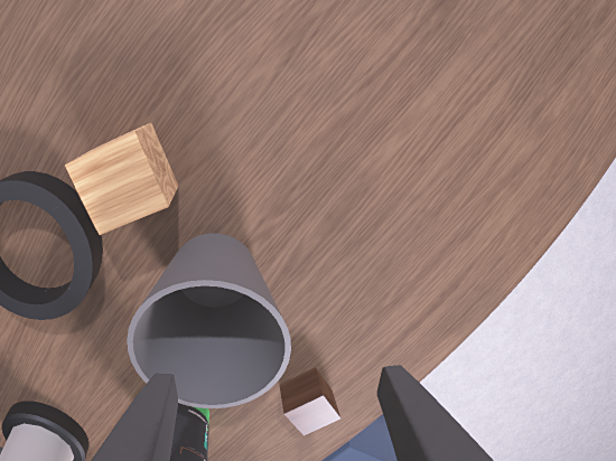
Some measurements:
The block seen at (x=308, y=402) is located 15.8 cm from the end effector's fingertips.
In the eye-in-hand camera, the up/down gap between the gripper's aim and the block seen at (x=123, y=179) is 5.7 cm up.
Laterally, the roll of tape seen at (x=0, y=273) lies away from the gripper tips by 19.3 cm left.
